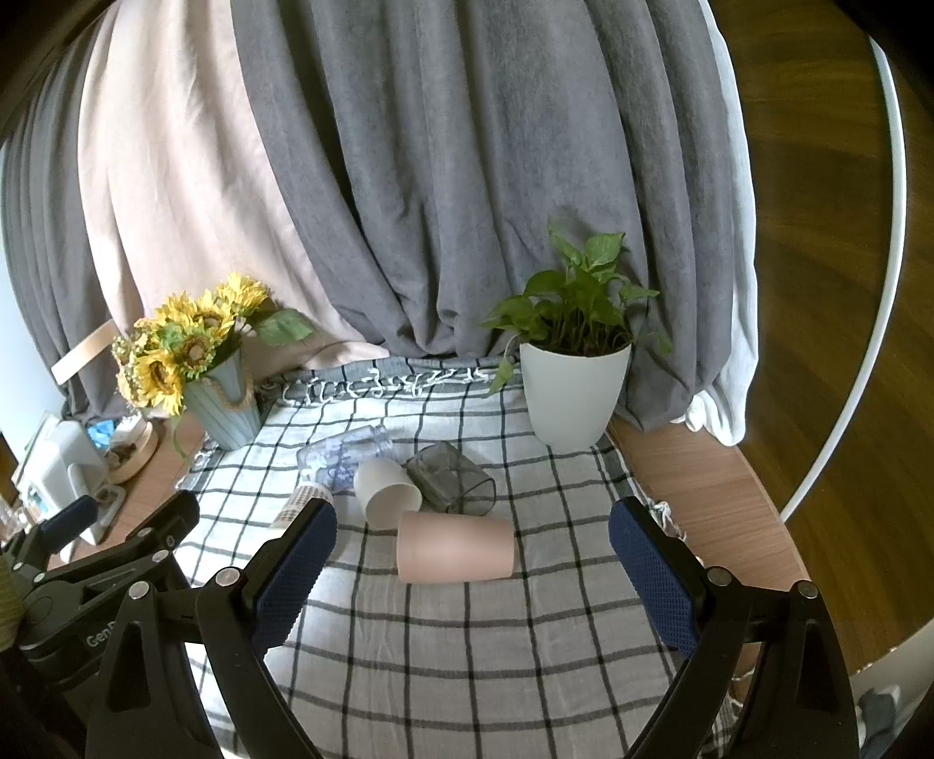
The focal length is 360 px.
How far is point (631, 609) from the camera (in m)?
0.281
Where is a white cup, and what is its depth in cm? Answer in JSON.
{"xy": [387, 494], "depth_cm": 36.9}
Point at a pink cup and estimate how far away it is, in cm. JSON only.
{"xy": [436, 546], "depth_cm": 30.2}
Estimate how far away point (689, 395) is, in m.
0.432
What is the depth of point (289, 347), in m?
0.599
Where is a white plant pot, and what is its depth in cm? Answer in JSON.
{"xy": [572, 393], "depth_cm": 40.5}
